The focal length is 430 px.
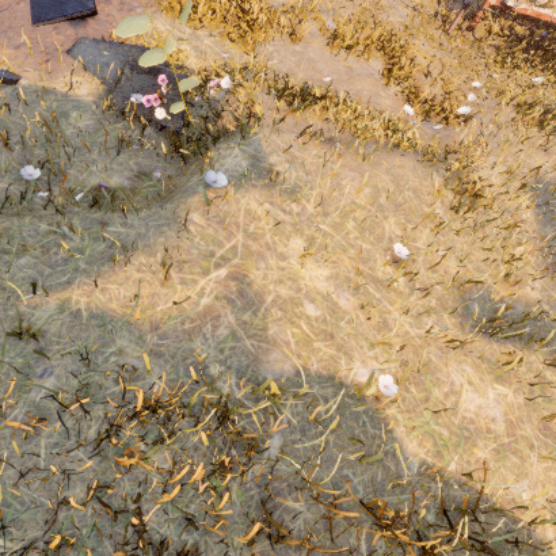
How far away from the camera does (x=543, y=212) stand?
25.6ft

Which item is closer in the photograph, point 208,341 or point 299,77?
point 208,341

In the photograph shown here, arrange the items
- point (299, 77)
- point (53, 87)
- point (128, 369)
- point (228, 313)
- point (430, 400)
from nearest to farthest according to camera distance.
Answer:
point (128, 369) < point (228, 313) < point (430, 400) < point (53, 87) < point (299, 77)

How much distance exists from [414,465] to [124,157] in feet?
17.4

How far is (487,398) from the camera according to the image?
4.95 metres

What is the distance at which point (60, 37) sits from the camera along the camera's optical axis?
22.7 ft

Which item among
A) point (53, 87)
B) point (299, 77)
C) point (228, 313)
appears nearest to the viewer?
point (228, 313)

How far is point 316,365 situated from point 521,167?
6281mm

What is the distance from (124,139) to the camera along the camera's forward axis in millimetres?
6165

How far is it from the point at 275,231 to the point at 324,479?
263cm

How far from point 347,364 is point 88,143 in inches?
185

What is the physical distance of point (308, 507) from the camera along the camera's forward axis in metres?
3.61

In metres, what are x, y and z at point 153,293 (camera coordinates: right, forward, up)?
(-1.20, 4.07, -0.15)

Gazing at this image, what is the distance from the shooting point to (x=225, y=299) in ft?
14.1

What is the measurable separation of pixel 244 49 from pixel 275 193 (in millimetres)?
4312

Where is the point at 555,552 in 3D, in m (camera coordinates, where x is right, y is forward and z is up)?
(2.54, 4.24, -2.54)

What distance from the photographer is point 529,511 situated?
4367 mm

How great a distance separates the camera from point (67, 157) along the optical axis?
5789 millimetres

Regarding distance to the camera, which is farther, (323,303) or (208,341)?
(323,303)

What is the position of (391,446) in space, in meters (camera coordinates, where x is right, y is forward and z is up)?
(1.04, 4.16, -1.58)

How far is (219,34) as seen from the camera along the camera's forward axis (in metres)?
8.31

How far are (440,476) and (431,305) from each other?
177 cm

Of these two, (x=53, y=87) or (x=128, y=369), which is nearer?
(x=128, y=369)
